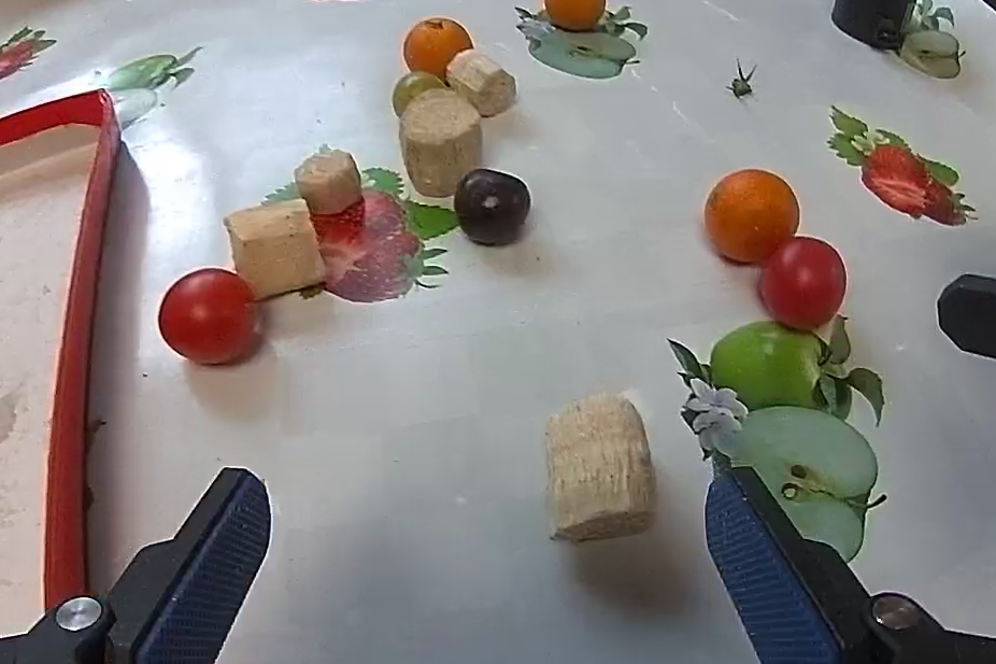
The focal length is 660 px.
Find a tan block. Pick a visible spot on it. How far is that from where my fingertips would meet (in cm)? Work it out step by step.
Where the fingertips would meet: at (483, 471), depth ≈ 13.1 cm
Tan block: at (276, 255), depth ≈ 22.0 cm
Forward = object depth − fingertip depth = 22.0 − 13.1 = 8.9 cm
Right of the fingertips ≈ -7.1 cm
Down from the fingertips ≈ -4.9 cm
Total distance = √(forward² + right² + down²) = √(8.9² + (-7.1)² + (-4.9)²) = 12.4 cm
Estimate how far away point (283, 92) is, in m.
0.323
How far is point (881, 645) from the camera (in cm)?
6.4
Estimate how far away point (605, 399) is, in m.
0.179
